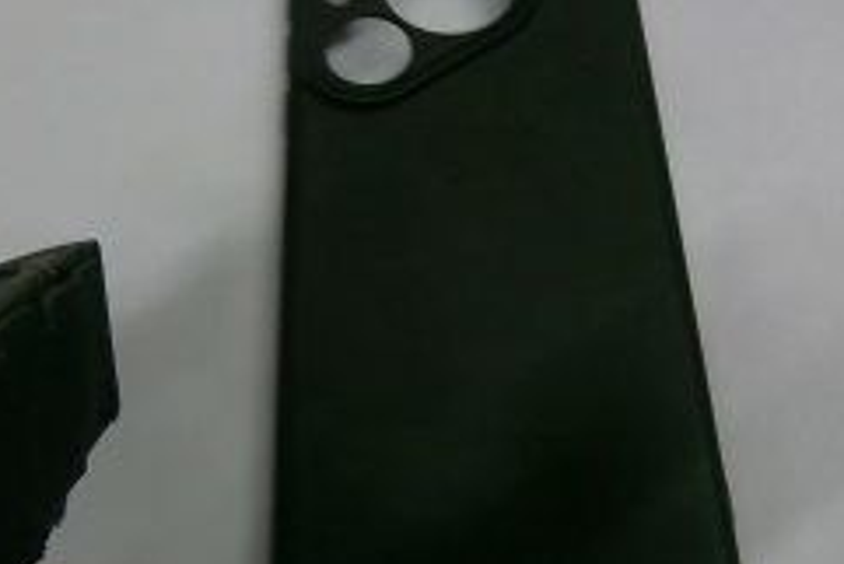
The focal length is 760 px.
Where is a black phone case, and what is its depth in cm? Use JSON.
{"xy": [499, 260], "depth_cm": 14.1}
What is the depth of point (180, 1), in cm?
17.6
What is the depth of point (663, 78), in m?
0.17
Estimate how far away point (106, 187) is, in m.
0.16
